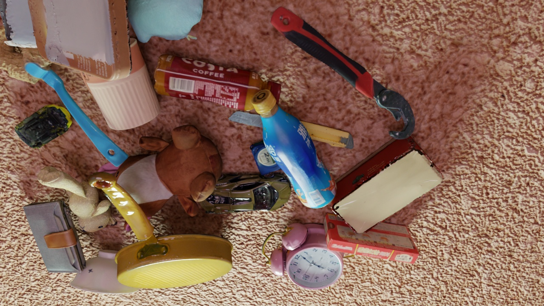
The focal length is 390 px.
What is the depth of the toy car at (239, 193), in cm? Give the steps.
Edge pixels: (200, 202), (287, 201)
True size across the line of sight ≈ 14.8 cm
Size in pixels = √((287 - 200)² + (202 - 201)²) = 87 px
Depth = focal length × true size / size in pixels = 390 × 14.8 / 87 = 66.3 cm
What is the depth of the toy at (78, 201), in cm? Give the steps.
Edge pixels: (47, 166), (104, 227)
True size across the line of sight ≈ 13.6 cm
Size in pixels = √((104 - 47)² + (227 - 166)²) = 83 px
Depth = focal length × true size / size in pixels = 390 × 13.6 / 83 = 63.9 cm
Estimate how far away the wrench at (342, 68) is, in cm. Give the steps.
Edge pixels: (280, 7), (413, 131)
True size across the line of sight ≈ 26.3 cm
Size in pixels = √((413 - 280)² + (131 - 7)²) = 182 px
Depth = focal length × true size / size in pixels = 390 × 26.3 / 182 = 56.4 cm
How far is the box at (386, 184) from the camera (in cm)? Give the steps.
Edge pixels: (336, 214), (426, 154)
True size across the line of sight ≈ 17.3 cm
Size in pixels = √((426 - 336)² + (214 - 154)²) = 108 px
Depth = focal length × true size / size in pixels = 390 × 17.3 / 108 = 62.5 cm
